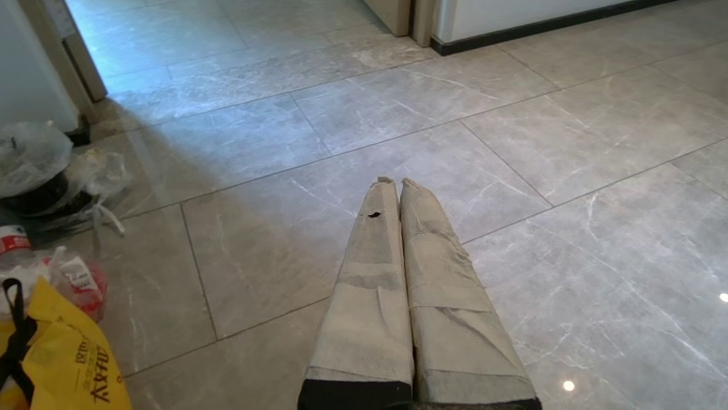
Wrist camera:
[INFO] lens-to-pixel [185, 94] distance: 4.8 ft
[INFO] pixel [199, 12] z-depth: 6.5 ft
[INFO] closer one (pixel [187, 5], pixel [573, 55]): pixel [573, 55]
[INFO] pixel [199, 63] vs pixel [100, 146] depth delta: 1.2 ft
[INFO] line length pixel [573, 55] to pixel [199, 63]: 4.6 ft
